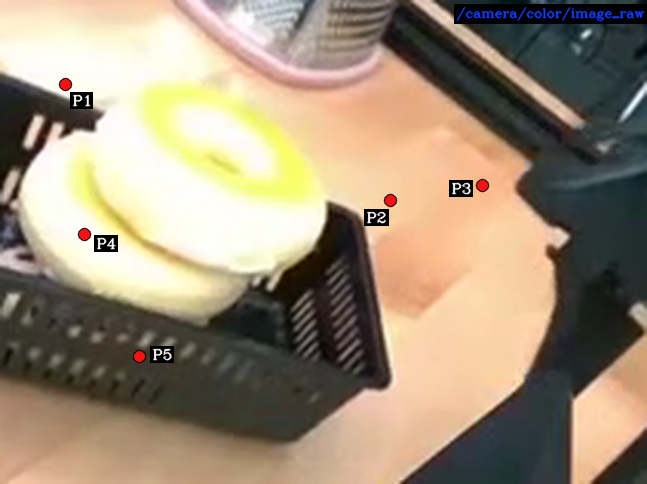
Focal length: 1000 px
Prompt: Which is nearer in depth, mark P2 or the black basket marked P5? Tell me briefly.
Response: The black basket marked P5, I think.

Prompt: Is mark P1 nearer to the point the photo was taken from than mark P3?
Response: Yep

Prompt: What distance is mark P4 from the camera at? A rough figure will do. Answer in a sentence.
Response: Its depth is about 35 cm.

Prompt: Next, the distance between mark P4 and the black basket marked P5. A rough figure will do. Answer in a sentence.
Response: My estimate is 4 cm.

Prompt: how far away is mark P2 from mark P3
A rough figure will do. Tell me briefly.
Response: Somewhere around 11 cm.

